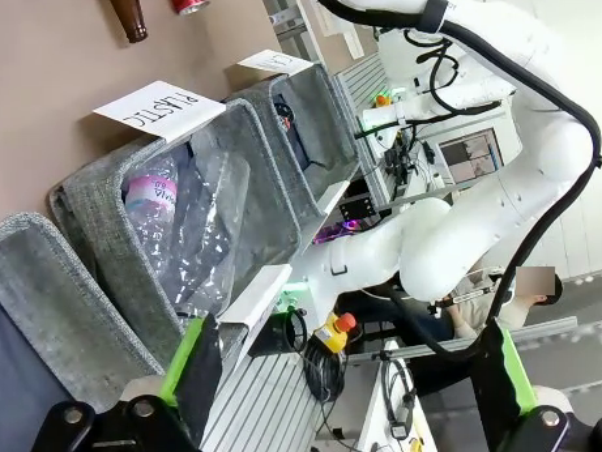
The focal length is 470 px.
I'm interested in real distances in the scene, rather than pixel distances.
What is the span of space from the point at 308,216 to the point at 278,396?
39.4 centimetres

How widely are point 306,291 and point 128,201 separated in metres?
0.483

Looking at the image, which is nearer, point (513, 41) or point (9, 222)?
point (9, 222)

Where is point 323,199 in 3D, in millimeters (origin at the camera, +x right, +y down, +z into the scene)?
(35, -43, 756)

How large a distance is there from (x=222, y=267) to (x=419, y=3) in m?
0.385

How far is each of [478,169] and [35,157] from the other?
88.00 inches

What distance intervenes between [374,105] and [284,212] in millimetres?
1428

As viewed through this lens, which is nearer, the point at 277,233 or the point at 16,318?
the point at 16,318

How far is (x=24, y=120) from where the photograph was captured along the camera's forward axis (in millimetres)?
395

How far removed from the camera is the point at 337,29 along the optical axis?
1905mm

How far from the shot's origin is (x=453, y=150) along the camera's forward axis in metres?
2.298

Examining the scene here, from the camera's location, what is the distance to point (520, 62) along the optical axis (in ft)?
1.716

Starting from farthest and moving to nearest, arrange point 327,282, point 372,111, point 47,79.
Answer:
point 372,111, point 327,282, point 47,79

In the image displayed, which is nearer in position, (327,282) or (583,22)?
(327,282)

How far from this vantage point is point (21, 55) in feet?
1.319

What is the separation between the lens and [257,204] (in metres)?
0.604

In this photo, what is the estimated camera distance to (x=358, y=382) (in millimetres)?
1111

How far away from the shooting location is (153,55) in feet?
1.936

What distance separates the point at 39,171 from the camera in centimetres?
39.9

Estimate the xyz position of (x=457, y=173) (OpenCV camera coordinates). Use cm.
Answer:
(80.2, -27.0, 232.9)

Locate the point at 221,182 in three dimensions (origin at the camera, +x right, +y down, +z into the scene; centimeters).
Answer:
(-9.7, -5.3, 56.7)

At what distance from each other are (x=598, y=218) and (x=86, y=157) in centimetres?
334.5

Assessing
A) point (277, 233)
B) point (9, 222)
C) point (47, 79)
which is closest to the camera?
point (9, 222)
